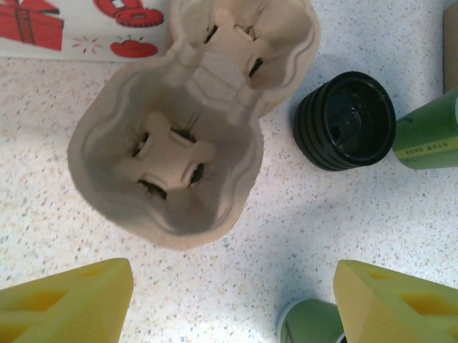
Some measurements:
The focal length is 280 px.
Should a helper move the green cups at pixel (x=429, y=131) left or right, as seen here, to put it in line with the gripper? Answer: left
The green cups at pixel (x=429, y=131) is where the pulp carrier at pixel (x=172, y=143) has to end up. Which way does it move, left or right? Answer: right
